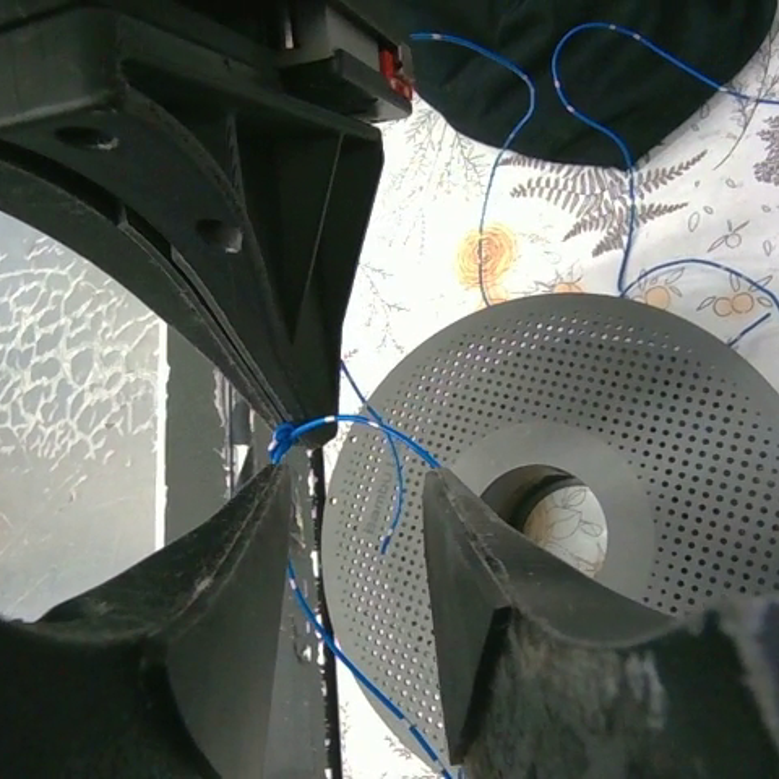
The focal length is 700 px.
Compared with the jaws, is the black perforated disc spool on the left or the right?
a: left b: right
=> b
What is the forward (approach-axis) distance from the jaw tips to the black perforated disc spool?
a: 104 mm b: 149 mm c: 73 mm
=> a
